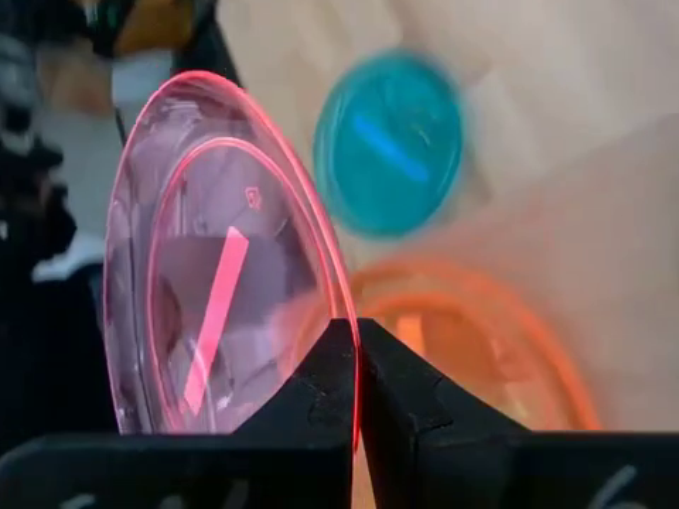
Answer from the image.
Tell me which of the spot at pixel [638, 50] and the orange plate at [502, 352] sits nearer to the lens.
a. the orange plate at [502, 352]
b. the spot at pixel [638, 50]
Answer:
a.
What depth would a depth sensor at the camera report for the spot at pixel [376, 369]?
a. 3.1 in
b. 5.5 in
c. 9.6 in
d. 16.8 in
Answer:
a.
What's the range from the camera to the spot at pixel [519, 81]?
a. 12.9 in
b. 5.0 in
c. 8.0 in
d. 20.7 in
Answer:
a.
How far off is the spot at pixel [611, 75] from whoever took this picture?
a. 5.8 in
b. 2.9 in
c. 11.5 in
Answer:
c.
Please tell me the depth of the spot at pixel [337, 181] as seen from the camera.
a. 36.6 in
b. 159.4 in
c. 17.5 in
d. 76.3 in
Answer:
c.
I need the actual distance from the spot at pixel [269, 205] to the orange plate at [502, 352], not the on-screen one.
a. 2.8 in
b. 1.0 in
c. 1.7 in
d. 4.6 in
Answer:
d.
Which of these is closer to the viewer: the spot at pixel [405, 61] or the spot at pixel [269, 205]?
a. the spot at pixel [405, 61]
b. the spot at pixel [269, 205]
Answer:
b.
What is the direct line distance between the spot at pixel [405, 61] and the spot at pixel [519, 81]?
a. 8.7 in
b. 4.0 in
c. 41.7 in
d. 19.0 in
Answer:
b.
